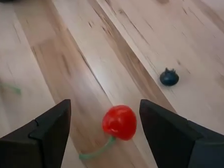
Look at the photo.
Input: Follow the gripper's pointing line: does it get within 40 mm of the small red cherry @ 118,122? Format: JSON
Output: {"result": true}
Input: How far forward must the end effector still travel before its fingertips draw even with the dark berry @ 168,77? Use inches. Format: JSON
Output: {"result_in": 1.3}
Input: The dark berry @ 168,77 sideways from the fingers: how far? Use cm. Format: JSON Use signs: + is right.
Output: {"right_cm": 5.3}
